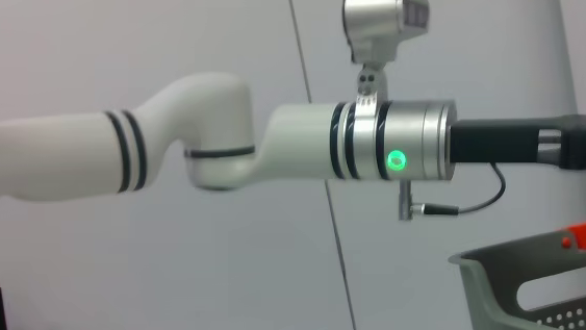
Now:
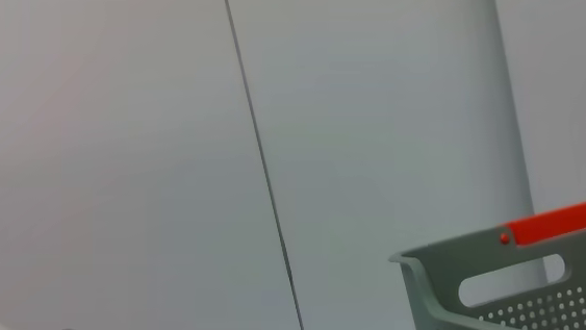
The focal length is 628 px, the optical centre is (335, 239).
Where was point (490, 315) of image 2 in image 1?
[549, 320]
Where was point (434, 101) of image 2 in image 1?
[495, 102]
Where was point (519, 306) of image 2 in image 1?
[579, 311]
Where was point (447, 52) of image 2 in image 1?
[509, 52]
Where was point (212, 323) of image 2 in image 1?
[269, 316]
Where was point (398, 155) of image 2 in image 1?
hidden
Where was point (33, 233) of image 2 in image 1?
[105, 226]
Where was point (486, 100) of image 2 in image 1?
[548, 101]
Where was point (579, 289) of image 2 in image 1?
out of view
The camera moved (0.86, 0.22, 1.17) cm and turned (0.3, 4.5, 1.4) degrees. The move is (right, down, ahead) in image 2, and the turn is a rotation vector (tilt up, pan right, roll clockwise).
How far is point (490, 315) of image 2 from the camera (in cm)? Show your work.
In image 1: (549, 320)
Lens distortion: small
With the camera's turn undone = (549, 320) rotated by (-0.3, -4.5, -1.4) degrees = (497, 317)
Shift in x = 497 - 490 = 7 px, too small to triangulate
Estimated depth ≈ 57.0 cm
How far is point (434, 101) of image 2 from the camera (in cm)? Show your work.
In image 1: (495, 102)
Lens distortion: small
With the camera's turn undone = (495, 102) rotated by (-0.3, -4.5, -1.4) degrees = (440, 104)
Shift in x = 440 - 434 = 6 px, too small to triangulate
Estimated depth ≈ 86.6 cm
